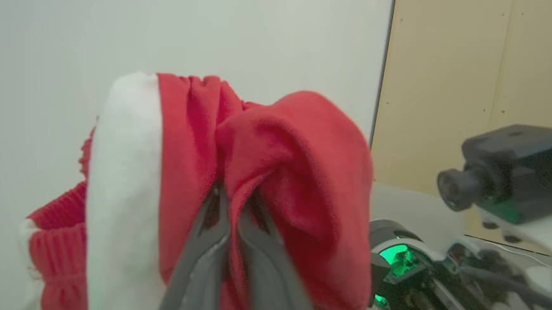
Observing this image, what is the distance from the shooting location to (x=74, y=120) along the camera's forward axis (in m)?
0.492

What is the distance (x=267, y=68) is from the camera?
884 mm

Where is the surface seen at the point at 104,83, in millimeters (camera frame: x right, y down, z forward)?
(-303, -126, 523)

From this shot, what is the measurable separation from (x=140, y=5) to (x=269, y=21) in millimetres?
392

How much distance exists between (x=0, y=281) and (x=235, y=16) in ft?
2.303

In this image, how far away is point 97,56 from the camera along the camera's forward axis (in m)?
0.504

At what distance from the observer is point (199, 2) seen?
65.4cm

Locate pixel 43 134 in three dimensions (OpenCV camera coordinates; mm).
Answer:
(-369, -31, 457)

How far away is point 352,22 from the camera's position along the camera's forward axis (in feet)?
3.690

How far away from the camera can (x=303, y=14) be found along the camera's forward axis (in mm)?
962

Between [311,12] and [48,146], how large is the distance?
83.8 centimetres

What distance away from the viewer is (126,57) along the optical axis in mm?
546

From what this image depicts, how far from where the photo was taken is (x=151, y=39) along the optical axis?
58.0 cm

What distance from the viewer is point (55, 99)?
1.518ft

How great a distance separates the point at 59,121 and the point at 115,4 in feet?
0.742

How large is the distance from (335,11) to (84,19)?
2.802ft

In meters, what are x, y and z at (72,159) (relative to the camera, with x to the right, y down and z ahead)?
(-0.348, 0.008, 0.501)
